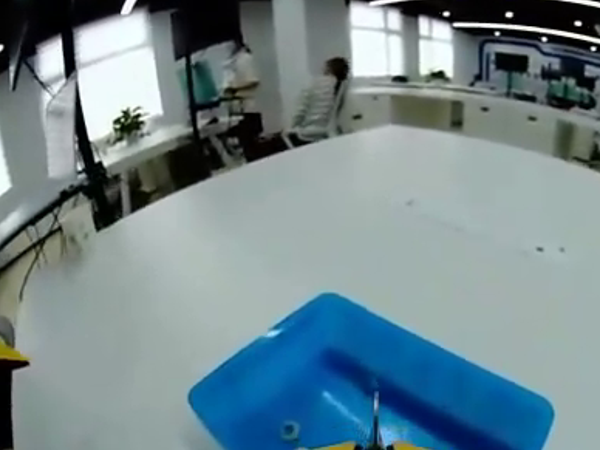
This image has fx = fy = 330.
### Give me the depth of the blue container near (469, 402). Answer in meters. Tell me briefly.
It's 0.15m away.

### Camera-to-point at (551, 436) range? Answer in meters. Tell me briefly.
Close to 0.13m.

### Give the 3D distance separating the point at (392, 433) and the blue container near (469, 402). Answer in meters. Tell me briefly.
Straight line: 0.05m.

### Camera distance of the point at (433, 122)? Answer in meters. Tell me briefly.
Maybe 3.38m.

